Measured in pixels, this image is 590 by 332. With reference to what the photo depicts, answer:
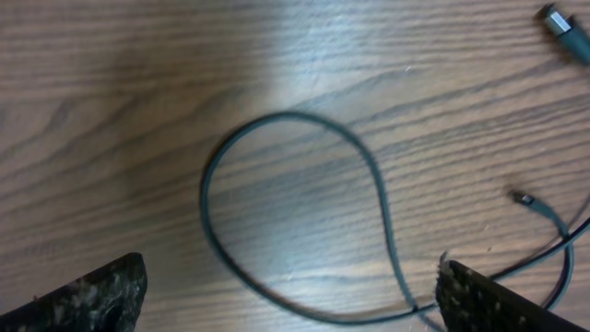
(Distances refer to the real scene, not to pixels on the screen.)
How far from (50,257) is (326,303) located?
172mm

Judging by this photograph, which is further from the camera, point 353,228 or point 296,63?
point 353,228

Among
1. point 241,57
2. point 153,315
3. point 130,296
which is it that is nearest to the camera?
point 130,296

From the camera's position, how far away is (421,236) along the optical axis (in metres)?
0.197

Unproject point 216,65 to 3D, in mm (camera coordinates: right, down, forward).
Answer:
(-40, -51, 150)

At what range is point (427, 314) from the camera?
0.220m

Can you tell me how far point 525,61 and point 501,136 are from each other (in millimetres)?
44

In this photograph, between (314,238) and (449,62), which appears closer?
(449,62)

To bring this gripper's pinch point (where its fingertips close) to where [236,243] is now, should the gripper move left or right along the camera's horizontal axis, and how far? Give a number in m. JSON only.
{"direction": "left", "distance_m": 0.035}

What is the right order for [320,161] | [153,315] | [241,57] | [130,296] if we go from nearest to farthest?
[130,296] → [241,57] → [320,161] → [153,315]

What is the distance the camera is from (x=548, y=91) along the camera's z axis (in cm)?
17.5

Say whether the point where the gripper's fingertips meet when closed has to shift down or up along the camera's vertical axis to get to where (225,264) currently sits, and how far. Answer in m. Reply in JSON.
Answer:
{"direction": "down", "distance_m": 0.027}

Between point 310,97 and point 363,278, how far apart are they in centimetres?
12.7

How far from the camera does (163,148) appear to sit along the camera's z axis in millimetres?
160

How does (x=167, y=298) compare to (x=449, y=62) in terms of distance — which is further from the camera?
(x=167, y=298)

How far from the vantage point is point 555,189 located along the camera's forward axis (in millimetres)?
198

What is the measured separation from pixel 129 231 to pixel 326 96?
136 mm

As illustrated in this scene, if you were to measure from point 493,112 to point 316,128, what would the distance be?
0.106 m

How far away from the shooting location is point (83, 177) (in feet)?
0.523

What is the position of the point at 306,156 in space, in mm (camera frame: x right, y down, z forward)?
(6, -6, 170)

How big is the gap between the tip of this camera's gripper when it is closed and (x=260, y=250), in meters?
0.095

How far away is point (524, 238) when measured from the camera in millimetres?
208

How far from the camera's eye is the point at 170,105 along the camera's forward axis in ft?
0.502

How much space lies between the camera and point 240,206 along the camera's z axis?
0.175 m

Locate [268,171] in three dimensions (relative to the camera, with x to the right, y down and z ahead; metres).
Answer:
(-0.015, 0.003, 0.171)

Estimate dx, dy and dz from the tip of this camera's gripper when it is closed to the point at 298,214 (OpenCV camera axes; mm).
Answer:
(2, -5, 86)

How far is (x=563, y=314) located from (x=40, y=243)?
0.373 m
